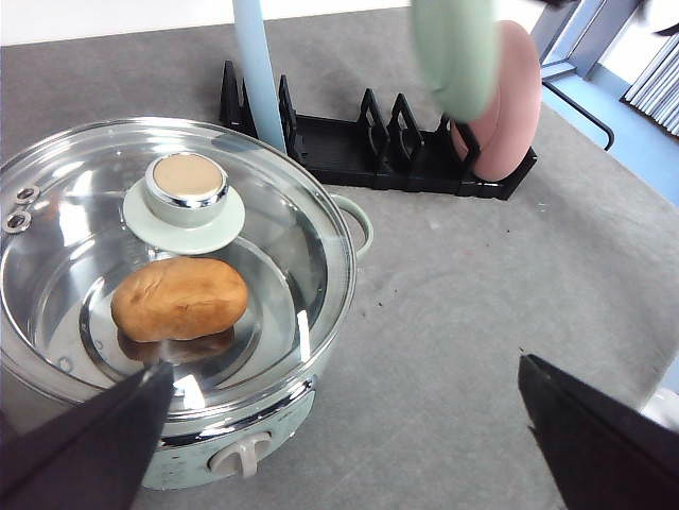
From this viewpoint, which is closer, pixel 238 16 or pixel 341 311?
pixel 341 311

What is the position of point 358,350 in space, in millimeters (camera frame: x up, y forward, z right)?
(-94, 473, 5)

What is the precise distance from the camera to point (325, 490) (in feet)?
1.26

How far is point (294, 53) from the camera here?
2.660 ft

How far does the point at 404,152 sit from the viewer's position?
65.5 cm

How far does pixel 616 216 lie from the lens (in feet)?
2.54

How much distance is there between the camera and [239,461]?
295mm

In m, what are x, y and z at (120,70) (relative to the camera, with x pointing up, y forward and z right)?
(0.243, 0.641, -0.308)

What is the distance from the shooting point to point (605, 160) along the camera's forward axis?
0.88m

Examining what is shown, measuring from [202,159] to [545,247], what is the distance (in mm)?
518

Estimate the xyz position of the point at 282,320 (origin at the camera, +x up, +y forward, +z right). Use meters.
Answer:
(-0.057, 0.415, -0.061)

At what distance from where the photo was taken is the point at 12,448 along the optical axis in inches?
2.89

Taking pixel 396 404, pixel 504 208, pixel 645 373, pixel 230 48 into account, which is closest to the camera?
pixel 396 404

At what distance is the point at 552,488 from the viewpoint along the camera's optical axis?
9.4 cm

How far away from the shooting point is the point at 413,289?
0.54 m

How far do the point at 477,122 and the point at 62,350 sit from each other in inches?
20.51

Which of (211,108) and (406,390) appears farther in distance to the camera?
(211,108)

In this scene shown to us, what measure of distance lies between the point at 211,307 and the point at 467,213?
41.7 centimetres

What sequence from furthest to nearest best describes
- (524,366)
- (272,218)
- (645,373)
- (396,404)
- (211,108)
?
1. (211,108)
2. (645,373)
3. (396,404)
4. (272,218)
5. (524,366)

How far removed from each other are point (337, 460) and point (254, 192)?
235 mm

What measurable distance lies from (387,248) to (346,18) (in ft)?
1.96

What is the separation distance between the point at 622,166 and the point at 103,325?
881 mm

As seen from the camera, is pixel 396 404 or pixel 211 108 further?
pixel 211 108
